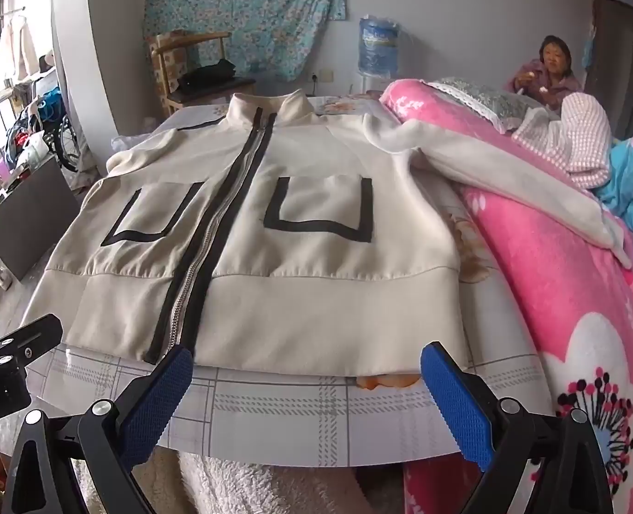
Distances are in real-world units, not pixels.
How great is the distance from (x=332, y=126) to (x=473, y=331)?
45.2 cm

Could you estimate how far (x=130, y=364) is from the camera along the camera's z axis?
0.639 feet

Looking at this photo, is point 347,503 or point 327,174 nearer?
point 347,503

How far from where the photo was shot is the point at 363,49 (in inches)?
55.56

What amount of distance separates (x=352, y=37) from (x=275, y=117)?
152.8cm

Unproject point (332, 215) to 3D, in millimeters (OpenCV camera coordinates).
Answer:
(17, -45, 303)

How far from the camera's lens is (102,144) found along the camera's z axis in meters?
1.275

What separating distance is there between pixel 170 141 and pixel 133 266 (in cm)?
34.7

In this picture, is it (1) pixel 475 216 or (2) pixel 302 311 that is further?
(1) pixel 475 216

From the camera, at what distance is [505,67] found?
4.790ft

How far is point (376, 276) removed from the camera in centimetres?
24.7

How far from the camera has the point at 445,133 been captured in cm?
41.7

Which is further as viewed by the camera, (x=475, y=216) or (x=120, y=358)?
(x=475, y=216)

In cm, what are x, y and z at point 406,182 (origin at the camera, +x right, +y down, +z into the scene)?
(10.4, -8.7, 30.9)

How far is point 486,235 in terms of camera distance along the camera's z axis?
313 mm

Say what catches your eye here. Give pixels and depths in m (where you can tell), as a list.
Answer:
- person (550, 69)
- table (301, 414): 0.177 m
- cream zip-up jacket (264, 267): 0.253 m

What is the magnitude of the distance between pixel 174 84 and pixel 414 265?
1.685 m

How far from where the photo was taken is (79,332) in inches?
7.97
